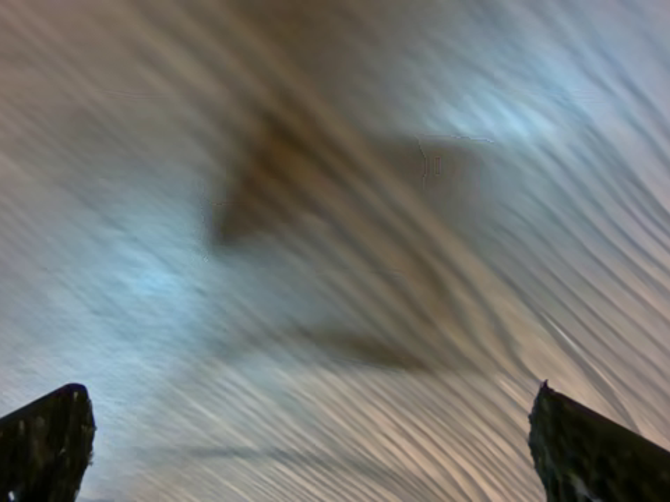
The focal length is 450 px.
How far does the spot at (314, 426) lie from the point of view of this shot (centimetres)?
About 14.9 centimetres
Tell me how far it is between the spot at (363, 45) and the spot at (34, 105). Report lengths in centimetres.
About 8.2 centimetres
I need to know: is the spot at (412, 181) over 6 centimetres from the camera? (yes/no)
Yes
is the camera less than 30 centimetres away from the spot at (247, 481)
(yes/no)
Yes
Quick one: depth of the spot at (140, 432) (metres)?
About 0.153 metres
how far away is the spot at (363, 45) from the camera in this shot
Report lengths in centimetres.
About 10.2 centimetres
